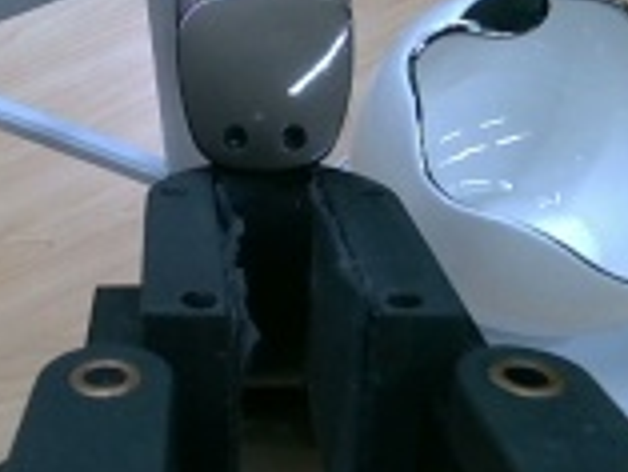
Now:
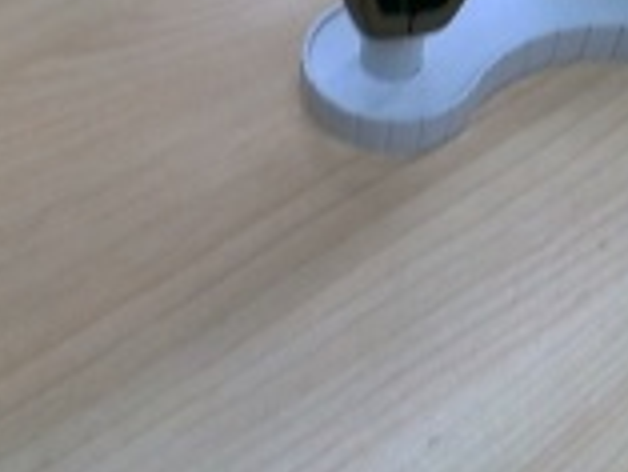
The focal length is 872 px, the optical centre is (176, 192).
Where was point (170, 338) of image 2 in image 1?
out of view
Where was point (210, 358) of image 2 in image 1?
out of view
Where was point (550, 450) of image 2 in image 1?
out of view
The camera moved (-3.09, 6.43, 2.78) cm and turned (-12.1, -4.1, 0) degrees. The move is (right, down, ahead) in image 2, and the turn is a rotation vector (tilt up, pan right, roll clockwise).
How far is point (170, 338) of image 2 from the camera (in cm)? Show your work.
Match in image 1: out of view, so can't triangulate
Estimated depth ≈ 24.8 cm
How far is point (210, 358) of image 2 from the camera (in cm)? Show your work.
Match in image 1: out of view, so can't triangulate
Estimated depth ≈ 24.3 cm
